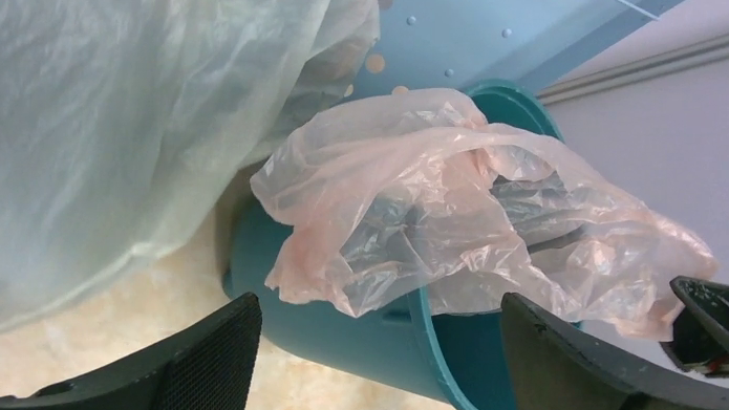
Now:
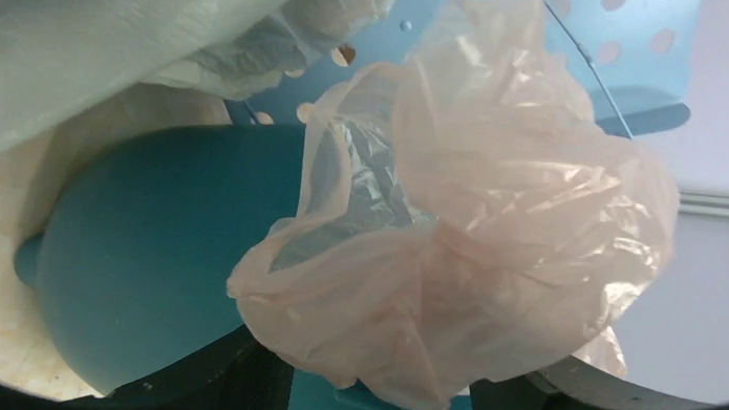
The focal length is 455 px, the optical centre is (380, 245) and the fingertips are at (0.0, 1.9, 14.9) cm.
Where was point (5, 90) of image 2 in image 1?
[179, 211]
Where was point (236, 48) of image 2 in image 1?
[286, 116]
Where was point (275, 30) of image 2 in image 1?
[302, 96]
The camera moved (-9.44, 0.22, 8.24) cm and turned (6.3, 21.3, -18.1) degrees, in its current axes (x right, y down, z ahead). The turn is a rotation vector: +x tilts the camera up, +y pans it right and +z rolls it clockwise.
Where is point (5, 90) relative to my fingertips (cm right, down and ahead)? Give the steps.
Match in image 1: (179, 211)
Lens distortion: small
Without the rotation = (179, 211) rotated by (-6.3, -21.3, 18.1) degrees = (-48, 150)
Parallax in y = 150 - 90 = 60 px
Pixels from centre = 150 - 245 = -95 px
Depth = (focal length · move down - pixels from centre · move ahead) / parallax = (455 · 0.22 - (-95) · 8.24) / 60 = (100.1 - (-782.8)) / 60 = 882.9 / 60 = 14.7 cm
Right of the camera ≈ -12.3 cm
Down from the camera ≈ -5.1 cm
From the fingertips = (right, down, depth) - fingertips = (-12.3, -5.1, 14.7) - (0.0, 1.9, 14.9) = (-12.3, -7.0, -0.2) cm
Would the fingertips close on that exact spot? no
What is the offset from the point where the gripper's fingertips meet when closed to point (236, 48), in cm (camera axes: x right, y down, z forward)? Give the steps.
Match in image 1: (286, 116)
Lens distortion: small
Without the rotation = (286, 116) rotated by (-6.3, -21.3, 18.1) degrees = (140, 100)
Parallax in x = 140 - 236 = -96 px
Pixels from centre = 140 - 380 = -240 px
Depth = (focal length · move right - pixels from centre · move ahead) / parallax = (455 · (-9.44) - (-240) · 8.24) / (-96) = (-4295.2 - (-1977.6)) / (-96) = -2317.6 / (-96) = 24.1 cm
Right of the camera ≈ -7.8 cm
Down from the camera ≈ -10.6 cm
From the fingertips = (right, down, depth) - fingertips = (-7.8, -10.6, 24.1) - (0.0, 1.9, 14.9) = (-7.8, -12.5, 9.2) cm
Would the fingertips close on that exact spot? no
